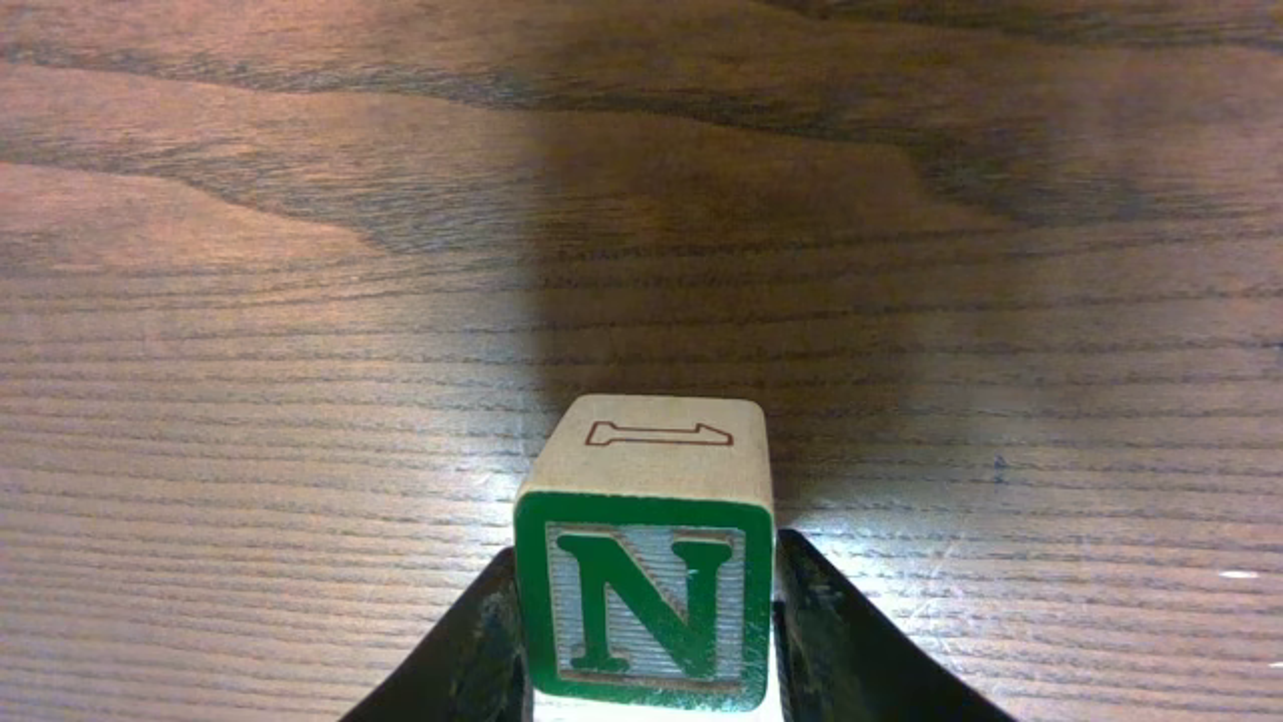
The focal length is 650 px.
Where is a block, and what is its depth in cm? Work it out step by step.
Pixel: (644, 498)
Opposite edges: (516, 547), (773, 556)
Apparent span = sqrt((773 - 516)**2 + (556 - 547)**2) = 257 px
Physical span ~ 3.0 cm
Distance from the camera = focal length * physical span / apparent span = 650 * 3.0 / 257 = 7.6 cm
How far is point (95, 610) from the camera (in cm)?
13.2
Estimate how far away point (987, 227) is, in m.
0.087
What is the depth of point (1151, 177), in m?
0.082
